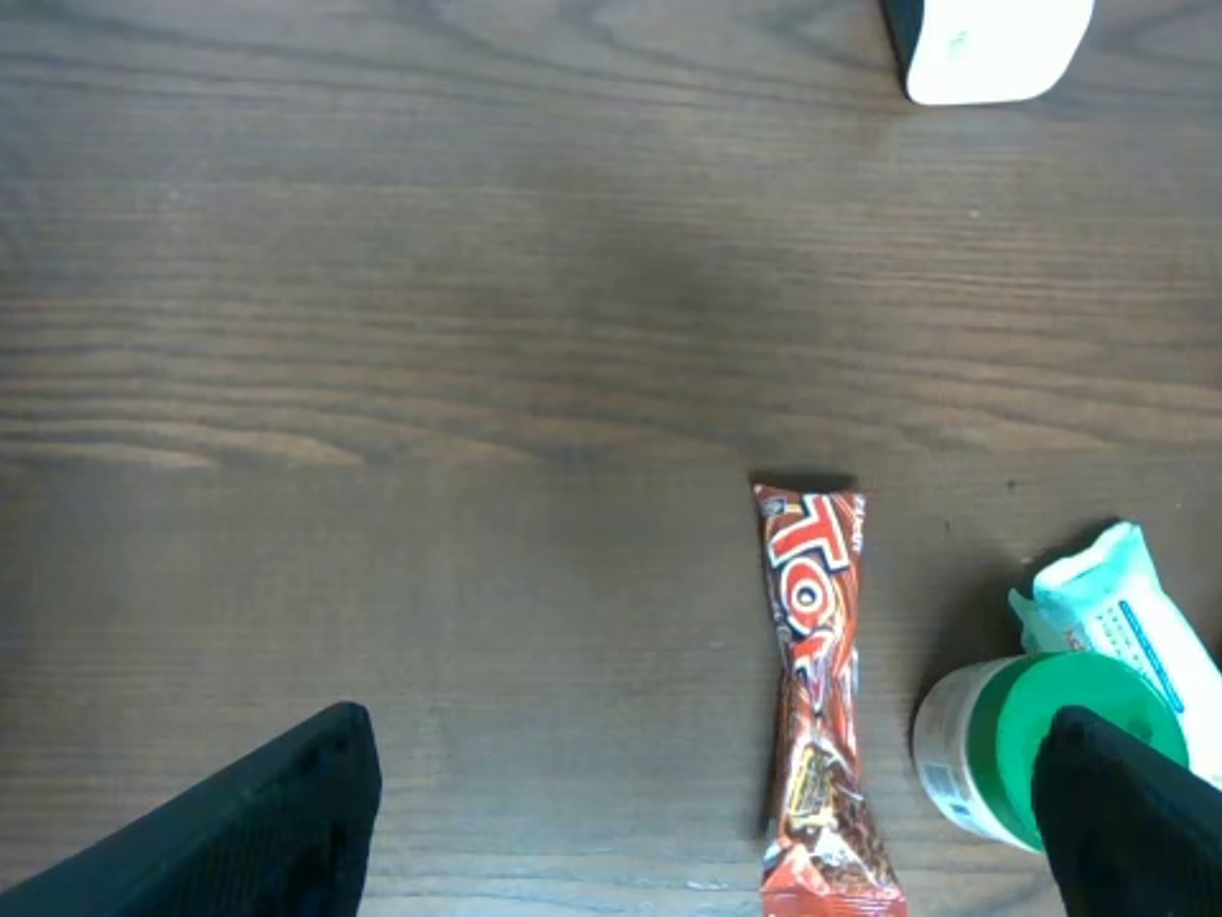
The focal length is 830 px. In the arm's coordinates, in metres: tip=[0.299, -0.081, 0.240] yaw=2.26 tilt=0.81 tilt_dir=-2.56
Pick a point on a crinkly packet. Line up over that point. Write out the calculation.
Crinkly packet: pixel (828, 869)
Going straight down, the gripper lands at: (626, 754)
Gap right in the picture ≈ 0.072 m
Gap up in the picture ≈ -0.039 m
Picture right, in the arm's axes = (cos(yaw), sin(yaw)) = (cos(2.26), sin(2.26)) = (-0.636, 0.772)
Picture up, in the arm's axes = (-sin(yaw), cos(yaw)) = (-0.772, -0.636)
Move = gap right * picture right + gap up * picture up = 0.072 * (-0.636, 0.772) + (-0.039) * (-0.772, -0.636) = (-0.016, 0.080) m
New position = tip + move = (0.299, -0.081) + (-0.016, 0.080) = (0.283, -0.001) m
Length of the move = sqrt((-0.016)^2 + 0.080^2) = 0.082 m
Lined up already (within 0.02 m)? 0.082 >= 0.02, so no
